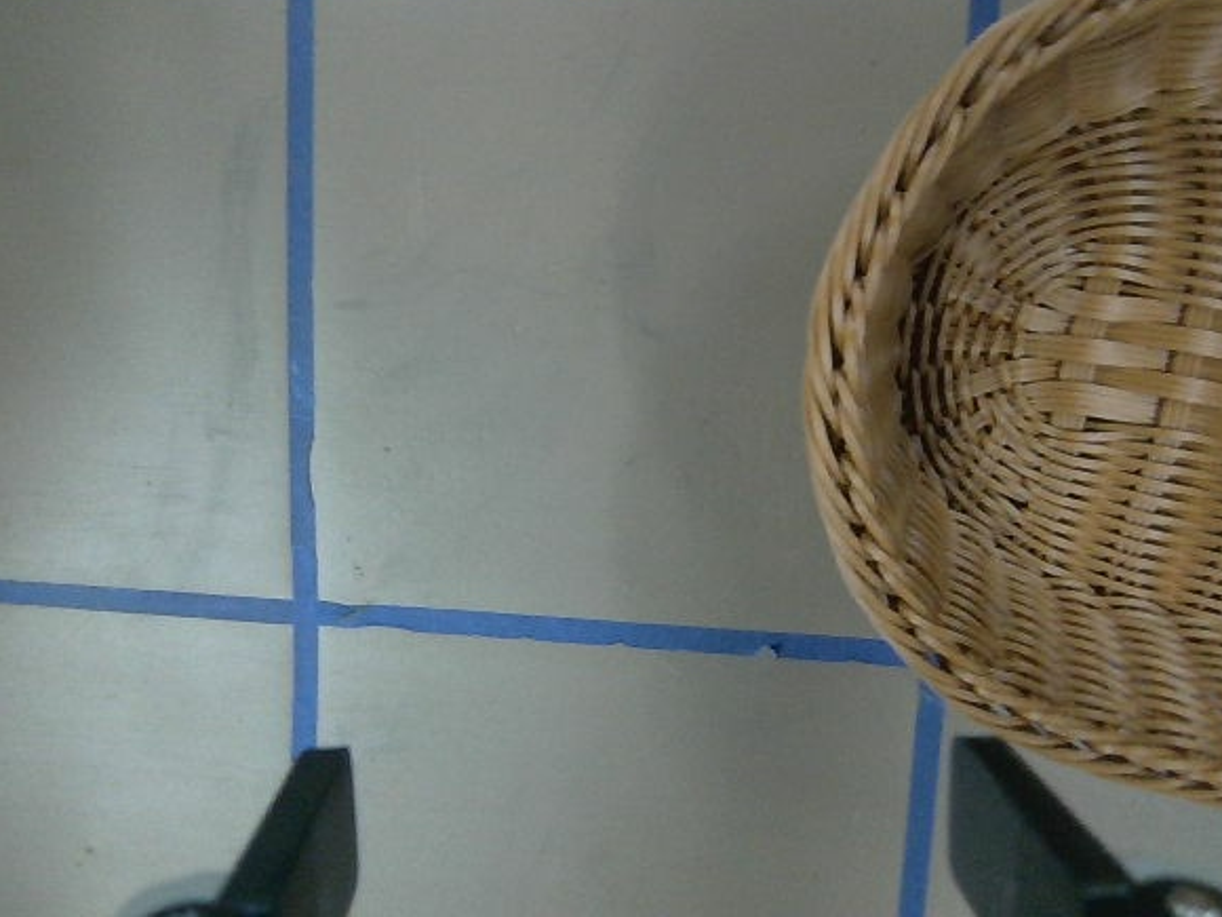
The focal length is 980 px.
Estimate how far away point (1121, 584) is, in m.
0.336
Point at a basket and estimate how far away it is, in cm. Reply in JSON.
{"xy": [1025, 380], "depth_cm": 32.8}
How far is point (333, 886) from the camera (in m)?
0.134
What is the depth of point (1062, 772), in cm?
35.8
